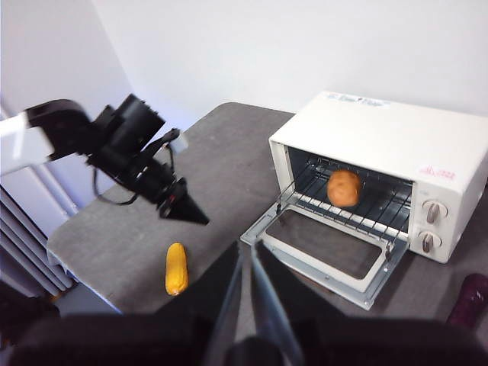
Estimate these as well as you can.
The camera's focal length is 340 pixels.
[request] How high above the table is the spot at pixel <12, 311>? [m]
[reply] 0.162
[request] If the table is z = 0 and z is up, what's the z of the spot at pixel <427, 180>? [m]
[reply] 0.208
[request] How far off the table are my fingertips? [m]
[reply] 0.492
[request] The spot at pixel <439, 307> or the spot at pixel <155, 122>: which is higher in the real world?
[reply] spot at pixel <155, 122>
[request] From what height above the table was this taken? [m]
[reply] 0.598
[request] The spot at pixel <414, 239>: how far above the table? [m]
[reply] 0.065
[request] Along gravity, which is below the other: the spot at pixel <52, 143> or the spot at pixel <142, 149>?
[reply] spot at pixel <142, 149>
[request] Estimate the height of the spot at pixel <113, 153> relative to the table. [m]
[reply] 0.337
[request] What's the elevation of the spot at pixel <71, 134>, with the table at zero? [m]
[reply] 0.385
